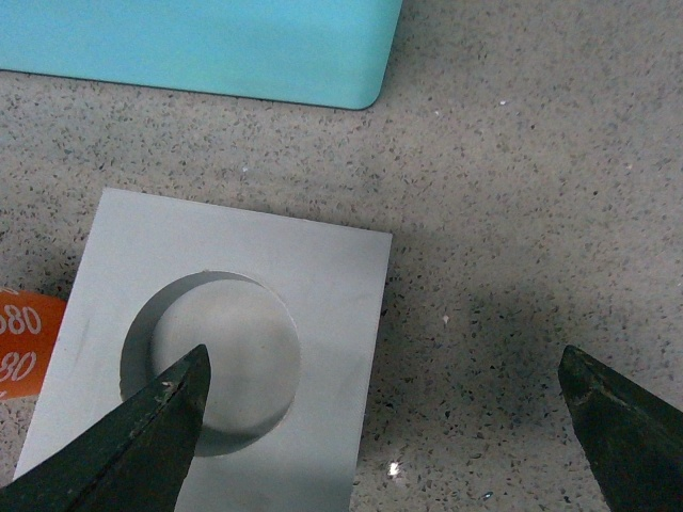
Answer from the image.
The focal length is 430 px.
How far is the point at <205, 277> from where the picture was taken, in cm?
Looking through the camera, the point at <205, 277> is about 12.7 cm away.
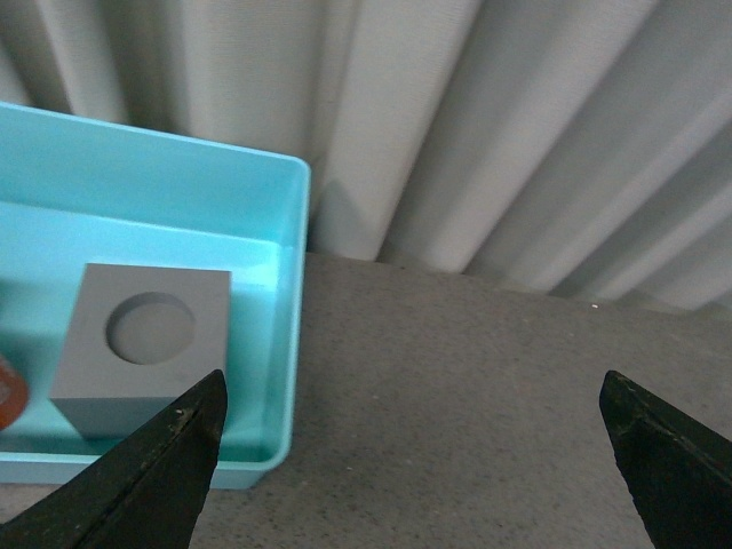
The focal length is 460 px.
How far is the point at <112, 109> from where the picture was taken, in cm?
Looking through the camera, the point at <112, 109> is about 33.7 cm away.
